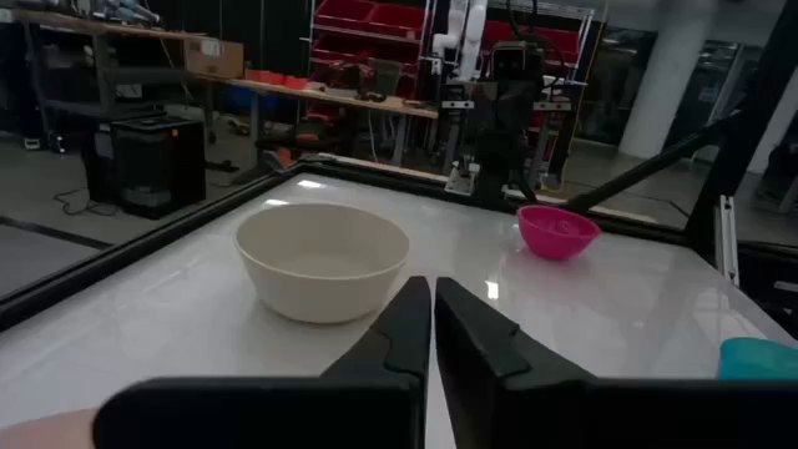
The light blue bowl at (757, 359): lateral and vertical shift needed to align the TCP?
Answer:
That's 11.8 inches to the right and 6.8 inches down.
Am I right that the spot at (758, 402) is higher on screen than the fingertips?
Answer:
No.
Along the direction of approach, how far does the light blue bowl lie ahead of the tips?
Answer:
Estimated 7.7 inches.
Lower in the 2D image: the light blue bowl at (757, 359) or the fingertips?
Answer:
In the 2D image, the light blue bowl at (757, 359) appears lower than the fingertips.
